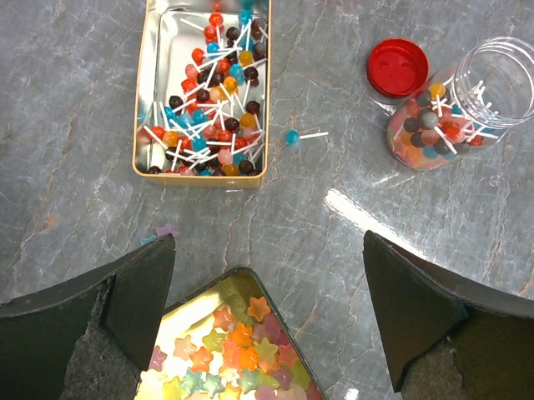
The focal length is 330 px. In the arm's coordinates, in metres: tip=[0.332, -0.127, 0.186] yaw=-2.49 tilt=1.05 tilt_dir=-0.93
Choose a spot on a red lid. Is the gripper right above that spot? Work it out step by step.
Red lid: pixel (397, 64)
Where the gripper would land: (268, 250)
Gap right in the image ≈ 0.141 m
Gap up in the image ≈ 0.200 m
Image right, in the arm's axes = (cos(yaw), sin(yaw)) = (cos(-2.49), sin(-2.49)) = (-0.795, -0.606)
Image up, in the arm's axes = (-sin(yaw), cos(yaw)) = (0.606, -0.795)
Move = gap right × image right + gap up × image up = 0.141 × (-0.795, -0.606) + 0.200 × (0.606, -0.795) = (0.009, -0.244) m
Goal = tip + move = (0.332, -0.127) + (0.009, -0.244) = (0.341, -0.371) m
Distance to move = √(0.009² + (-0.244)²) = 0.244 m
Lined up (within 0.02 m)? 0.244 ≥ 0.02, so no
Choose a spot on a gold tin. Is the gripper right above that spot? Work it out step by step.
Gold tin: pixel (165, 37)
Where the gripper would land: (268, 250)
Gap right in the image ≈ -0.108 m
Gap up in the image ≈ 0.222 m
Image right, in the arm's axes = (cos(yaw), sin(yaw)) = (cos(-2.49), sin(-2.49)) = (-0.795, -0.606)
Image up, in the arm's axes = (-sin(yaw), cos(yaw)) = (0.606, -0.795)
Move = gap right × image right + gap up × image up = -0.108 × (-0.795, -0.606) + 0.222 × (0.606, -0.795) = (0.220, -0.111) m
Goal = tip + move = (0.332, -0.127) + (0.220, -0.111) = (0.552, -0.238) m
Distance to move = √(0.220² + (-0.111)²) = 0.246 m
Lined up (within 0.02 m)? 0.246 ≥ 0.02, so no
